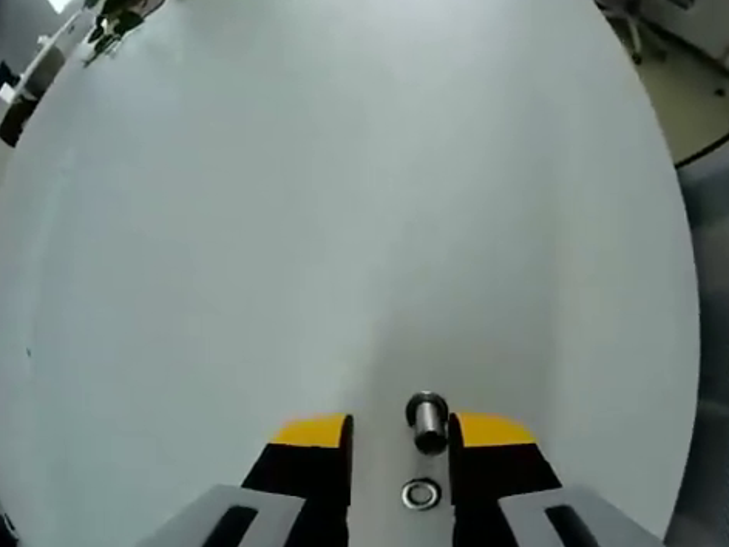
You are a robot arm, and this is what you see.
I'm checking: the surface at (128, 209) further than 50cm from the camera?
no
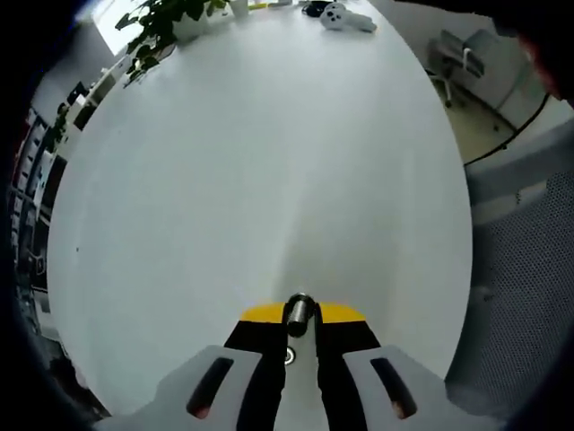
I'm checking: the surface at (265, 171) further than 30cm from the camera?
no
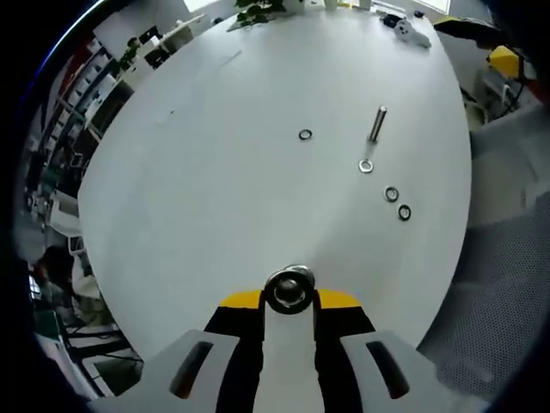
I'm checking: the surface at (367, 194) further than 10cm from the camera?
yes
